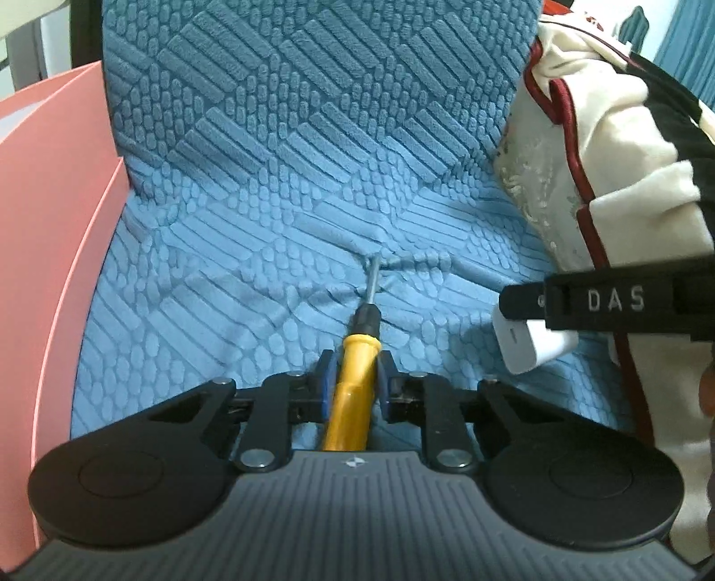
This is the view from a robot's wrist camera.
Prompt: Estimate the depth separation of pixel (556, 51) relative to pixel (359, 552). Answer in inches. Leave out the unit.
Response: 7.2

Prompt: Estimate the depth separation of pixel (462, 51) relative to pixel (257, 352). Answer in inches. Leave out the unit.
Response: 2.0

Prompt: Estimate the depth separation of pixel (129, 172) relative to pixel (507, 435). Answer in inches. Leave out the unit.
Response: 6.2

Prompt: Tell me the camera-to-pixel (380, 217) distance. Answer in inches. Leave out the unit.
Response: 10.2

